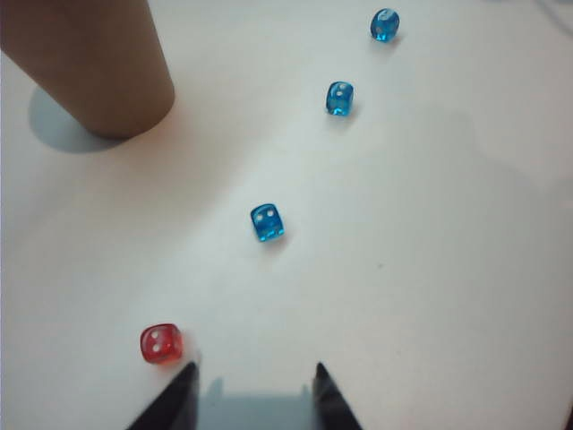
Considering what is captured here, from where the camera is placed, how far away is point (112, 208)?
0.188 m

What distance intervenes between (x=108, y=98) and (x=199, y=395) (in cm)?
12.9

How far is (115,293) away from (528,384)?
0.159m

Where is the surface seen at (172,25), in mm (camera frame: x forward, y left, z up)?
(245, 73, 114)

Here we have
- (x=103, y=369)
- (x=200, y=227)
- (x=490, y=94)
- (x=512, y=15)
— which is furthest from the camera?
(x=512, y=15)

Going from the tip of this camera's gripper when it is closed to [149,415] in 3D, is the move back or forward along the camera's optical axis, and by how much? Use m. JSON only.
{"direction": "back", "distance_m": 0.018}

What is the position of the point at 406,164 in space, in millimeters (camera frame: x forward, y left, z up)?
(186, -52, 24)

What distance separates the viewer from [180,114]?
21.2 centimetres

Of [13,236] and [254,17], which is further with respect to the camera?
[254,17]

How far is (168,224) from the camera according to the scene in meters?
0.182

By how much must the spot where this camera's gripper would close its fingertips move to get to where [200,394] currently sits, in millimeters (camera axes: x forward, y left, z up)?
(53, 25, -27)

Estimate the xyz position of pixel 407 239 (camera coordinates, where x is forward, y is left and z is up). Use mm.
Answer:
(169, -47, -10)

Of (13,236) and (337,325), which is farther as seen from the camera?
(13,236)

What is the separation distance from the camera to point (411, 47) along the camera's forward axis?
8.67 inches

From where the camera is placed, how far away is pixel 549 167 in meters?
0.179

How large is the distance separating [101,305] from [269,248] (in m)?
0.072

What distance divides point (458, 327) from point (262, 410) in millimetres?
77

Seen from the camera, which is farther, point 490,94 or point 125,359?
point 490,94

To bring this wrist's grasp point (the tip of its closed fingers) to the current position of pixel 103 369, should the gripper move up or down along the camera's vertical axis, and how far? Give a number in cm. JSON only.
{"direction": "down", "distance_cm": 2.0}

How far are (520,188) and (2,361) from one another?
0.732ft

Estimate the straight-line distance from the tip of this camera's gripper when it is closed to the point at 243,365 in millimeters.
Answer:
60

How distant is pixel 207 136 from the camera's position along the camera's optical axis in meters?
0.203

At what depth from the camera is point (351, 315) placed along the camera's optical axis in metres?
0.156

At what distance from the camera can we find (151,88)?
0.193 meters

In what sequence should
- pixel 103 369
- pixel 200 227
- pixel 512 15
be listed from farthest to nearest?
1. pixel 512 15
2. pixel 200 227
3. pixel 103 369

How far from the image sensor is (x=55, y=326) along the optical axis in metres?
0.164

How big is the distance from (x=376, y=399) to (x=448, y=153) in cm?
11.1
